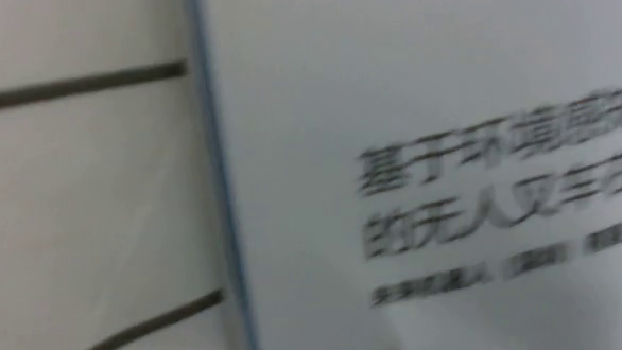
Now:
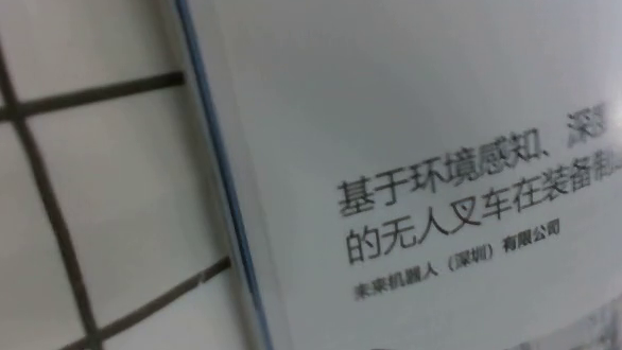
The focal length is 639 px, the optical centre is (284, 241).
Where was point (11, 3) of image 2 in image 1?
out of view
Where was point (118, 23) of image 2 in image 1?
out of view
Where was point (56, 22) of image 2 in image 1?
out of view
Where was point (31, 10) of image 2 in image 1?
out of view
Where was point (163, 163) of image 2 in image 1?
out of view
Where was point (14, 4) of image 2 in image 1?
out of view
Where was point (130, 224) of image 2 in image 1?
out of view
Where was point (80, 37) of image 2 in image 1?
out of view
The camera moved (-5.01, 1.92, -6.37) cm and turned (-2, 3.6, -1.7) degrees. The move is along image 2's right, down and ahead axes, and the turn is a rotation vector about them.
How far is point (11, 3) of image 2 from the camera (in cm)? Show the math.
In image 1: out of view, so can't triangulate
Estimated depth: about 12.0 cm
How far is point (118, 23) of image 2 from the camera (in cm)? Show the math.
In image 1: out of view, so can't triangulate
Estimated depth: about 14.0 cm
